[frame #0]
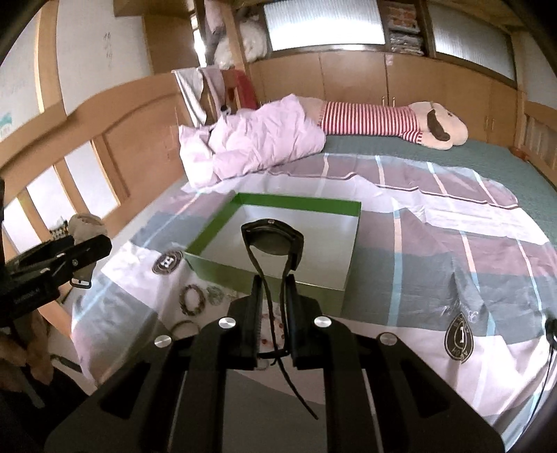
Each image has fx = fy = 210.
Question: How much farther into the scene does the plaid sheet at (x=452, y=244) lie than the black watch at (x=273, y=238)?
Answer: approx. 207 millimeters

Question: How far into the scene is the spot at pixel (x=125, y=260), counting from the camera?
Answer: approx. 472 millimeters

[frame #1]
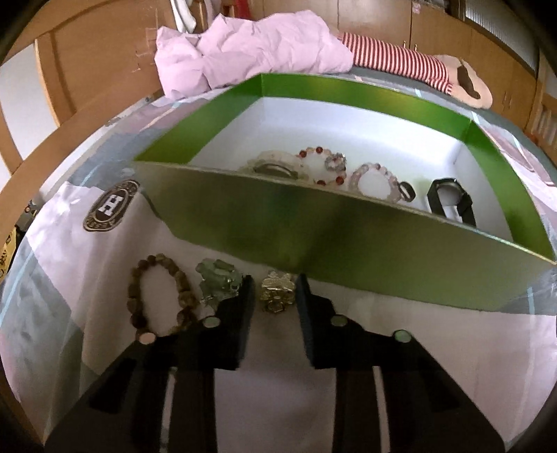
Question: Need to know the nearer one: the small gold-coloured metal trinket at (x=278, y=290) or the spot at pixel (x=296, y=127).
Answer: the small gold-coloured metal trinket at (x=278, y=290)

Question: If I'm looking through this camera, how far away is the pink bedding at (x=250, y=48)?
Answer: approx. 381 millimeters

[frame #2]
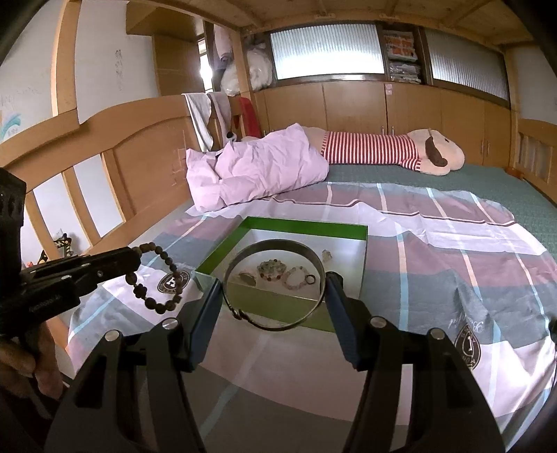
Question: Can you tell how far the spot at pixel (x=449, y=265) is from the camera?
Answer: approx. 337 millimeters

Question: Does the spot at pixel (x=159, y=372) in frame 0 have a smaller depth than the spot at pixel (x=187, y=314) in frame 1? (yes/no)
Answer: yes

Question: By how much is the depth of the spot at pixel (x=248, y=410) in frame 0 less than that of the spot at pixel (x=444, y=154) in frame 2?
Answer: 567 millimeters

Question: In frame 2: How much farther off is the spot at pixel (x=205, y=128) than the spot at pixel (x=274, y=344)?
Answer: approx. 544 millimeters

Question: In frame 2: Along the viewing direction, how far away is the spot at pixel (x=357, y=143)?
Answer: approx. 1004 millimeters

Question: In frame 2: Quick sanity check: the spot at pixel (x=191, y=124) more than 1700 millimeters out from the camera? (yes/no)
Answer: no

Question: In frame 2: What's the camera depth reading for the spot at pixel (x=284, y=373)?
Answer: approx. 243 millimeters

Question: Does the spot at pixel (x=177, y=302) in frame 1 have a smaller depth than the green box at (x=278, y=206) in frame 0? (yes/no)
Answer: yes

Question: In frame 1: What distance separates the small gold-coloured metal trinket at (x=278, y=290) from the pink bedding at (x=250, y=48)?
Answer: approx. 538 millimeters

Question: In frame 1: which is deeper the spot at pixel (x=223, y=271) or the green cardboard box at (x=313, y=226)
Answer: the spot at pixel (x=223, y=271)

